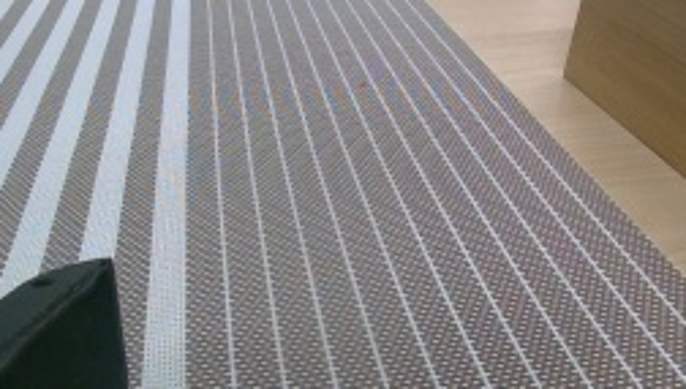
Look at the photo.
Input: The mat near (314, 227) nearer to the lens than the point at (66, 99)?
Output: Yes
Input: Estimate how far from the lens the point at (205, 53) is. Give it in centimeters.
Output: 32.5 cm
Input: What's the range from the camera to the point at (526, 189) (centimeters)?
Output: 22.1 cm
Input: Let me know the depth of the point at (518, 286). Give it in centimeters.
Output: 17.8 cm
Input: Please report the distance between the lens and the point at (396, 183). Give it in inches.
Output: 8.8 in
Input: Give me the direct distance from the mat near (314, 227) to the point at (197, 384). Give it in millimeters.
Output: 71 mm
